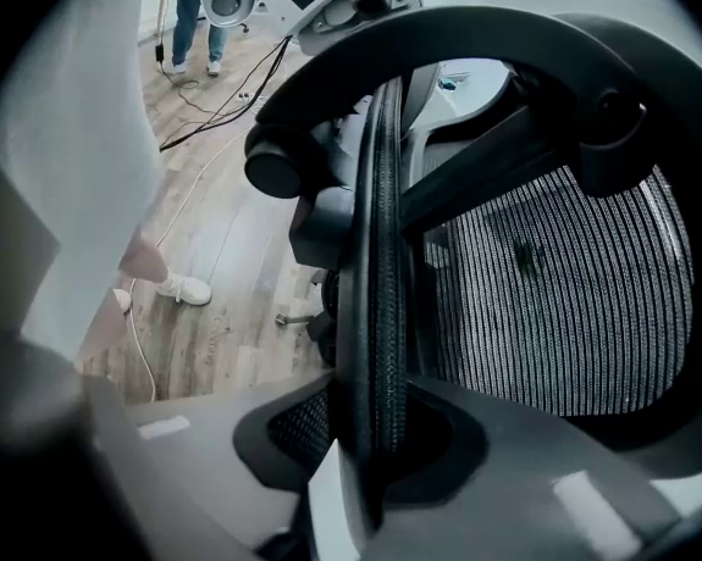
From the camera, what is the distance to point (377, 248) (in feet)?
0.28

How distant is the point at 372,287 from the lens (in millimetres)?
82

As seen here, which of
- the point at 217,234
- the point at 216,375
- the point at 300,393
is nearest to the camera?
the point at 300,393

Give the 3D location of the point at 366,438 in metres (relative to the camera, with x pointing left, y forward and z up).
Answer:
(-0.006, 0.069, -0.072)

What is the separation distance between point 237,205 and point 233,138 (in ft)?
1.75

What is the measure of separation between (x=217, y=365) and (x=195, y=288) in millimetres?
364

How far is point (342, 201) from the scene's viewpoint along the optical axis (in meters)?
0.09

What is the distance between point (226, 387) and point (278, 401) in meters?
0.98

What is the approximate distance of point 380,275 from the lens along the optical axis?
3.26 inches

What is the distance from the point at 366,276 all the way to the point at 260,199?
1.15m

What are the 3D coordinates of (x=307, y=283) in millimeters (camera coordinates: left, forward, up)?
(252, 1054, -17)

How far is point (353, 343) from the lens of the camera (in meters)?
0.08

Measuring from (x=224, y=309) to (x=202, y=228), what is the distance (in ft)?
1.37

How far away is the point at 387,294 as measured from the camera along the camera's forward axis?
0.08 m

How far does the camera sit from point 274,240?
0.99m

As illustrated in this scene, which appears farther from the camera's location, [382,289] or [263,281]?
[263,281]

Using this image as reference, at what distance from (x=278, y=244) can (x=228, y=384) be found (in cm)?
76.2

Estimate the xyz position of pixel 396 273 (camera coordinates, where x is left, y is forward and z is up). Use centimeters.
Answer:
(-2.1, 8.3, 0.3)

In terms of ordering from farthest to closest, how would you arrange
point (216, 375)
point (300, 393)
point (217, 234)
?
point (217, 234) > point (216, 375) > point (300, 393)

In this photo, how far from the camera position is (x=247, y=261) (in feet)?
2.94

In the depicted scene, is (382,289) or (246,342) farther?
(246,342)

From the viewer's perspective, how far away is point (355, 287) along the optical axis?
3.32 inches
